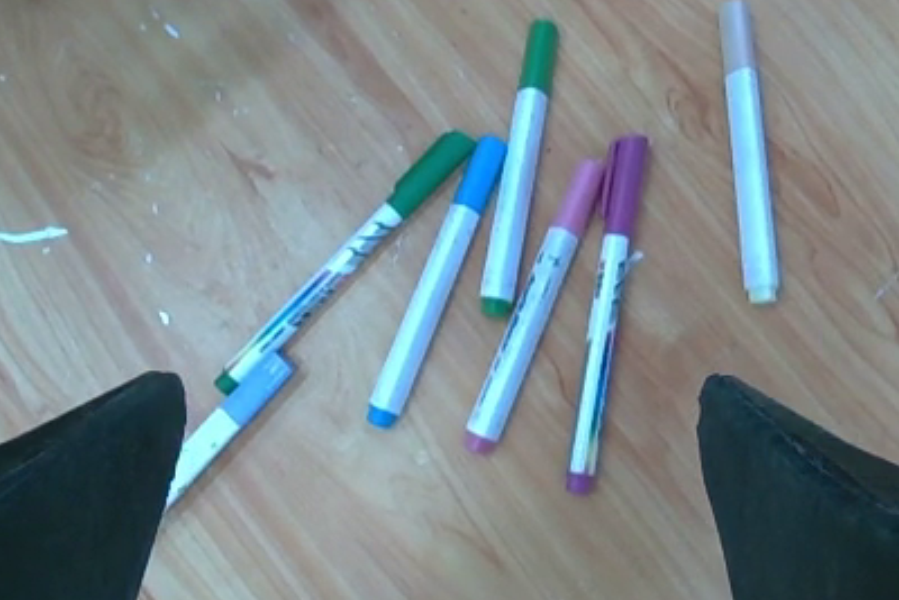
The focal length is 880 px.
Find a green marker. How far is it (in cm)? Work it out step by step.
Position in the image: (448, 153)
Endpoints: (224, 393), (464, 134)
Span in the image = sqrt((464 - 224)^2 + (393 - 134)^2) = 353 px
Real span: about 14.0 cm
Distance from the camera = focal length * real span / span in the image = 880 * 14.0 / 353 = 34.9 cm
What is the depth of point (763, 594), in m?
0.119
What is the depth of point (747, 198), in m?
0.339
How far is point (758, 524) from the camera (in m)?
0.121
